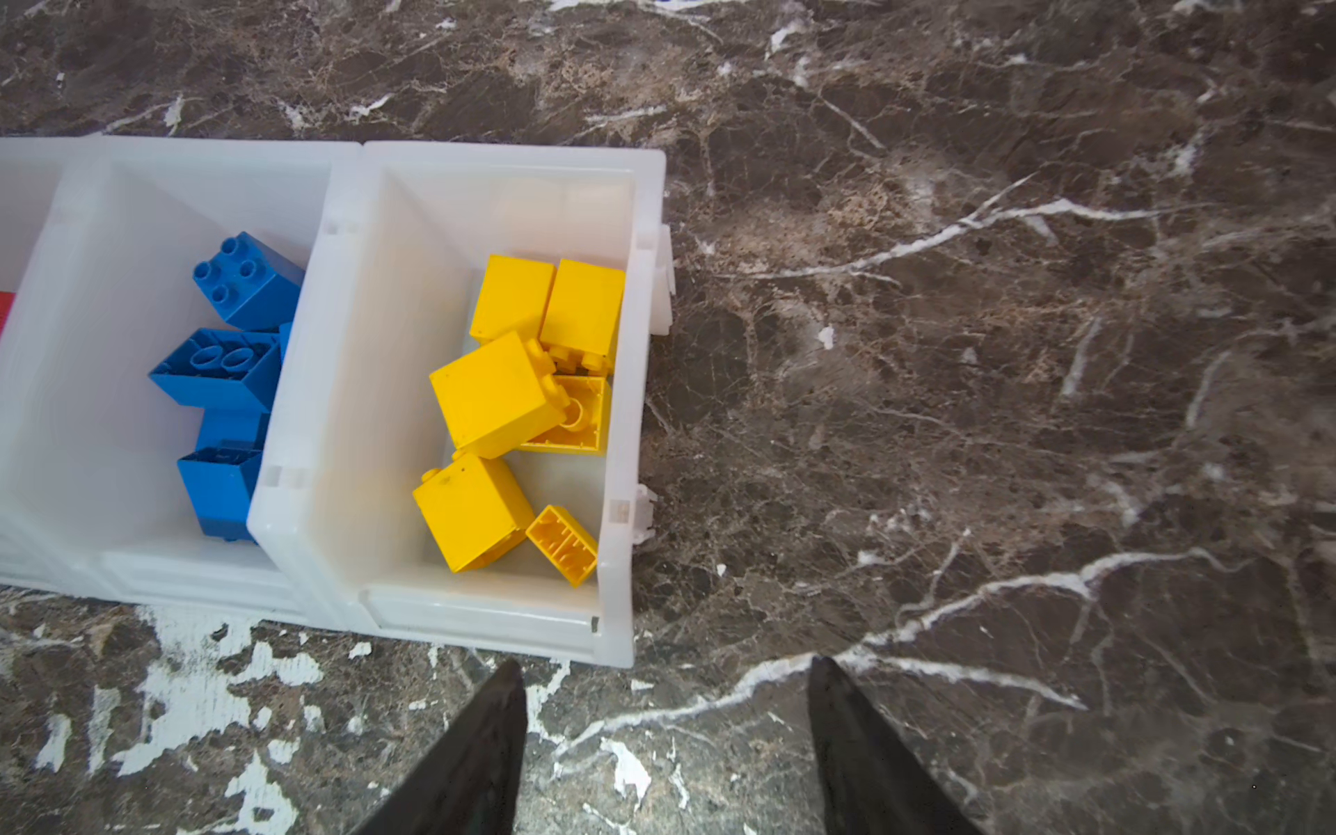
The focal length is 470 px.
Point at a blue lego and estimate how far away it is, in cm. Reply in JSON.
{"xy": [248, 280], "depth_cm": 21.8}
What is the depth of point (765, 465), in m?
0.226
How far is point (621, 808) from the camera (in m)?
0.203
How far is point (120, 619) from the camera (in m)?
0.237
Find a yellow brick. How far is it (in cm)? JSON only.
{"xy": [517, 282], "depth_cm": 21.6}
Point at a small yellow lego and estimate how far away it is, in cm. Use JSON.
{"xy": [475, 509], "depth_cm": 19.7}
